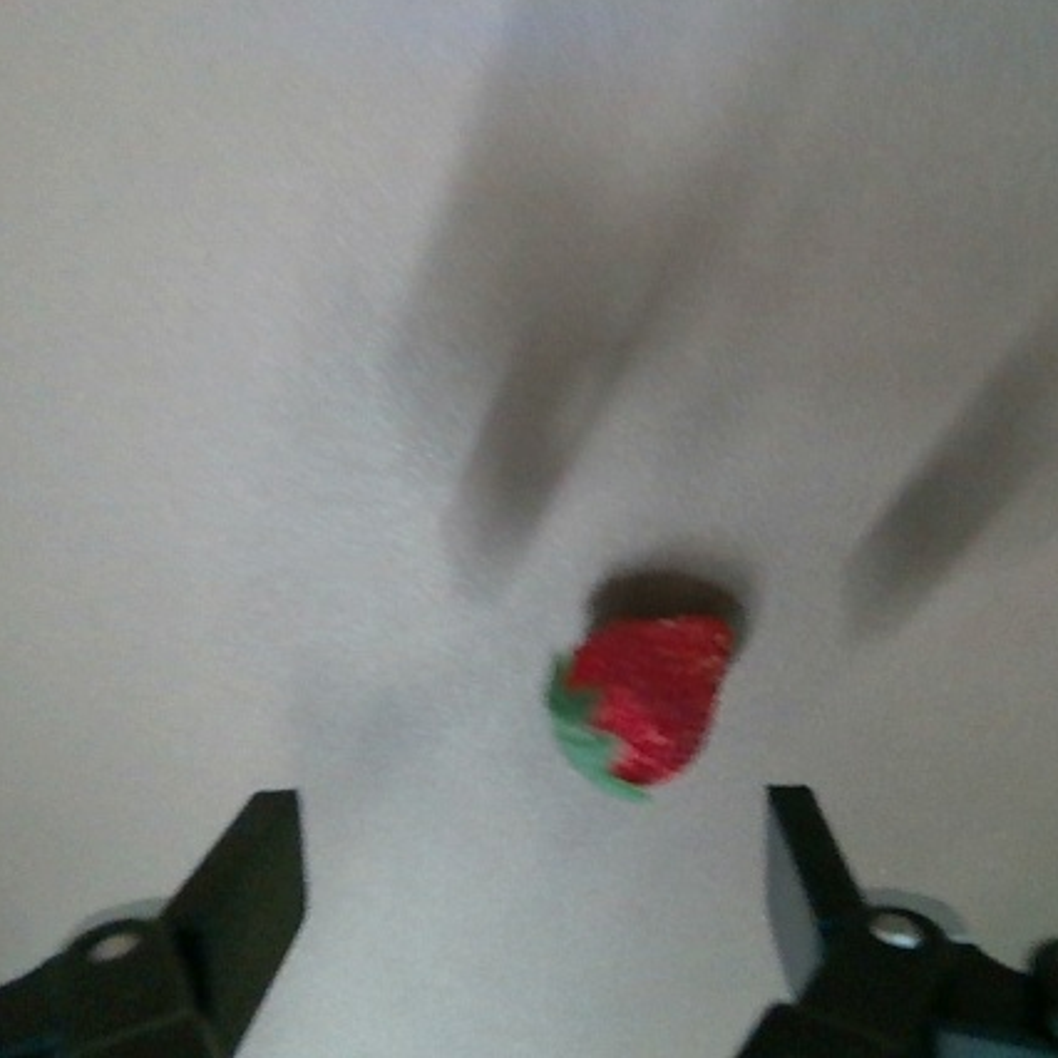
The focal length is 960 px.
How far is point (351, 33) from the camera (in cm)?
14.3
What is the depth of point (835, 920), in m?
0.115
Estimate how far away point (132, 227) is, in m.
0.162
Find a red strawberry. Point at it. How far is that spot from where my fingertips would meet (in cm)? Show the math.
Where the fingertips would meet: pixel (534, 815), depth ~ 16.4 cm
Red strawberry: pixel (632, 699), depth ~ 16.7 cm
Forward = object depth - fingertip depth = 16.7 - 16.4 = 0.3 cm
Right of the fingertips ~ 1.7 cm
Down from the fingertips ~ -1.9 cm
Total distance = sqrt(forward**2 + right**2 + down**2) = sqrt(0.3**2 + 1.7**2 + (-1.9)**2) = 2.6 cm
